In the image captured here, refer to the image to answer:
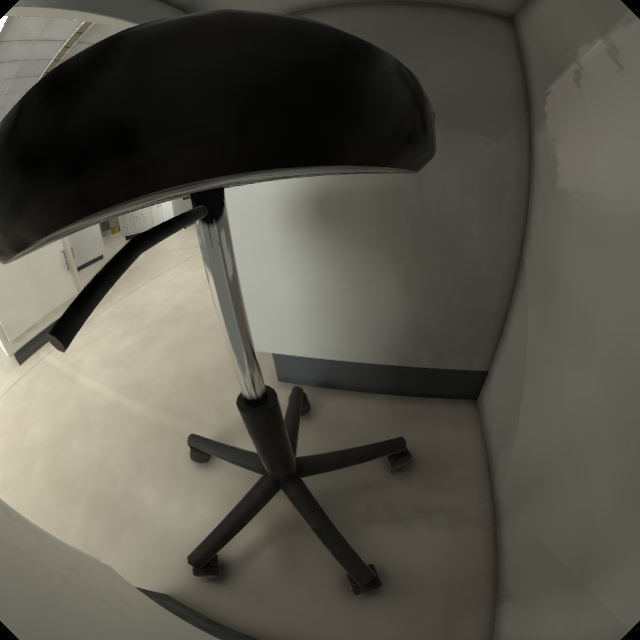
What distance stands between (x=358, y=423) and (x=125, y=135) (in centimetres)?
61.9

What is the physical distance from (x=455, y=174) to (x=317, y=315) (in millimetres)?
395

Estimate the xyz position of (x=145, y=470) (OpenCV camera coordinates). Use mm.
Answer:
(-405, 350, 451)

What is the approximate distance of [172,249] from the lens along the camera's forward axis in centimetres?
252.7

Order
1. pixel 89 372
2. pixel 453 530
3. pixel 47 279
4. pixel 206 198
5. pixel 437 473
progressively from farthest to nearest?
pixel 47 279 → pixel 89 372 → pixel 437 473 → pixel 453 530 → pixel 206 198

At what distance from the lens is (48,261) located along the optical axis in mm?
917

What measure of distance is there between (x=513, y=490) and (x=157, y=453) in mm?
749

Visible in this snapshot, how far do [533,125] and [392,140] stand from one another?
474 millimetres

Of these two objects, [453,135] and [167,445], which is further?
[167,445]

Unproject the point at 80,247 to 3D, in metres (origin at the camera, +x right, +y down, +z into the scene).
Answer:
(-3.450, -1.044, 2.601)

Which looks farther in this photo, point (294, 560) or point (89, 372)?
point (89, 372)

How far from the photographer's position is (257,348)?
0.670m

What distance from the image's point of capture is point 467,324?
19.34 inches

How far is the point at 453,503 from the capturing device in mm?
369

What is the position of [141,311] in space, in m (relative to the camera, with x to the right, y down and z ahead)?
(-0.959, -0.046, 1.198)

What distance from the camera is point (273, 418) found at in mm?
287

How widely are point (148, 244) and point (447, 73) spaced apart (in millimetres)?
499

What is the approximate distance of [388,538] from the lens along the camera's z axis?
0.335m

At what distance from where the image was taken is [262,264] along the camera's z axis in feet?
1.776

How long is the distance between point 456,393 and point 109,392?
3.472ft

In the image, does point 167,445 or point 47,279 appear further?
point 47,279

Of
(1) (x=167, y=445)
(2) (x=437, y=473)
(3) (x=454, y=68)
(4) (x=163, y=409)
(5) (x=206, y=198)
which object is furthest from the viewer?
(4) (x=163, y=409)

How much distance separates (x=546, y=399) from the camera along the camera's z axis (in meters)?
0.279
